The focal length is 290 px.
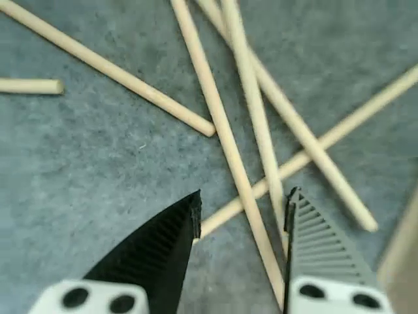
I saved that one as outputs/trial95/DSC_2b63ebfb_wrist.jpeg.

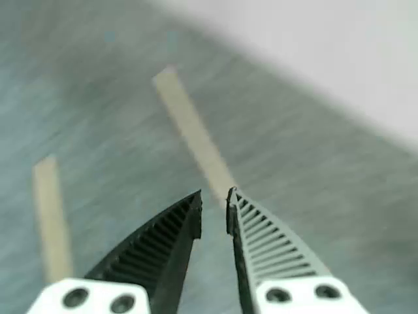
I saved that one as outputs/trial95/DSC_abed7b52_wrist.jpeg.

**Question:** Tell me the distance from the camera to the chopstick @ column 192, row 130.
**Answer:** Roughly 8.5 inches.

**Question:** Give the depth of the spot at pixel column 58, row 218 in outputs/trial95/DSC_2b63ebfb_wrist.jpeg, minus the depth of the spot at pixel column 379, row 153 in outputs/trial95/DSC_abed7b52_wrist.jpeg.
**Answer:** -3.9 inches.

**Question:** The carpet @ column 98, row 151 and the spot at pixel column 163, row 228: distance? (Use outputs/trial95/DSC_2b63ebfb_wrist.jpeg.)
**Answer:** Roughly 1.9 inches.

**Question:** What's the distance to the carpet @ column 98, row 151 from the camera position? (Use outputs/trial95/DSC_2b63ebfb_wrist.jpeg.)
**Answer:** Roughly 5.1 inches.

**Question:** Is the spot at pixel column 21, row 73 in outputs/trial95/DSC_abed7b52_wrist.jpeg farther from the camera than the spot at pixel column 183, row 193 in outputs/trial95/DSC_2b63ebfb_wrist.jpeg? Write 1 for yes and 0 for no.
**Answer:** 1

